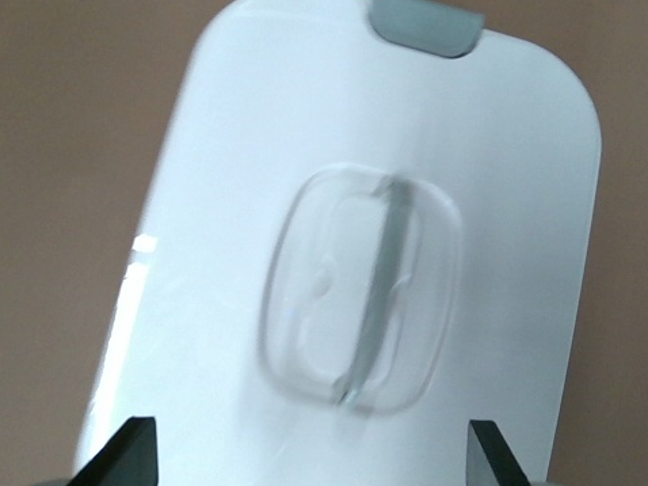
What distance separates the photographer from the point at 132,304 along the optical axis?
0.902 feet

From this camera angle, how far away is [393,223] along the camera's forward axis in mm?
283

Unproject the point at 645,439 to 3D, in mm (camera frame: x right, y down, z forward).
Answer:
(268, 163, 425)

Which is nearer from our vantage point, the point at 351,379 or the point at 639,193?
the point at 351,379

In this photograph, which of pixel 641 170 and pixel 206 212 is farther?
pixel 641 170

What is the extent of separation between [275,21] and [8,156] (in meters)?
0.27

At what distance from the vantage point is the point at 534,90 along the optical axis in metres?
0.30

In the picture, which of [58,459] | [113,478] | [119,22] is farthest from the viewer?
[119,22]

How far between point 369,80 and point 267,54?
0.06 meters

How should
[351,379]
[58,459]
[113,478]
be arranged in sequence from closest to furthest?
[113,478] < [351,379] < [58,459]

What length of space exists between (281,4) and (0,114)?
0.897ft

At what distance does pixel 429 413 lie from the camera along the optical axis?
276mm

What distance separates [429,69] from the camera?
29.4 cm

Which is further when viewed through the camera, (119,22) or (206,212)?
(119,22)

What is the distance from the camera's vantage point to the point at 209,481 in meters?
0.27

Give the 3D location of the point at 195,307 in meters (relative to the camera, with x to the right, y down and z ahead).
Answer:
(-0.066, 0.033, 0.276)

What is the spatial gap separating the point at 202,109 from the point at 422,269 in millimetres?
148

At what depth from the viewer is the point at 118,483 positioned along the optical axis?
5.08 inches

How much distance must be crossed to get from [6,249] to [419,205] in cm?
33.1

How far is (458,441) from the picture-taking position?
0.905ft

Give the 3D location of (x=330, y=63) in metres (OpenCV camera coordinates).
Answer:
(0.004, -0.101, 0.293)

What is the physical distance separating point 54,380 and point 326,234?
267 millimetres

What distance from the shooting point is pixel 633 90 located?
45.4 centimetres
